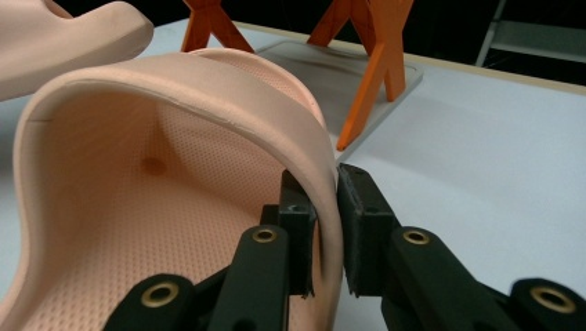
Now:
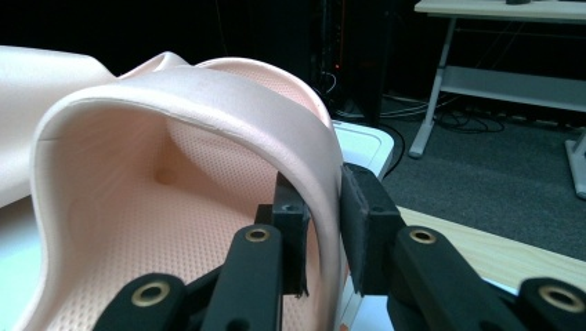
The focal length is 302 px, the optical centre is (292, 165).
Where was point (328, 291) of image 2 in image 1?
moved
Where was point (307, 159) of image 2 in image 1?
moved
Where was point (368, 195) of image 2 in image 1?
on the gripper
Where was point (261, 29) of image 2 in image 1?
out of view
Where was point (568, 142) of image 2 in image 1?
out of view
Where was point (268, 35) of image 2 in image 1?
out of view
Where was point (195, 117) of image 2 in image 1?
moved
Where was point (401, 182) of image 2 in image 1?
hidden
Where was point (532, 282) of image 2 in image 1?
on the gripper
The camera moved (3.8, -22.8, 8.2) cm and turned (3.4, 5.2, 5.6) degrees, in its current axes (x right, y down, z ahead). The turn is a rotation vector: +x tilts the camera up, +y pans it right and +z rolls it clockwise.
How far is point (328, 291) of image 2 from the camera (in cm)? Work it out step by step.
Same point in image 1: it moved, so can't triangulate
Depth ≈ 8.8 cm
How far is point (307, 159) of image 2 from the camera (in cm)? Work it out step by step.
Same point in image 1: it moved, so can't triangulate
Depth ≈ 8.5 cm
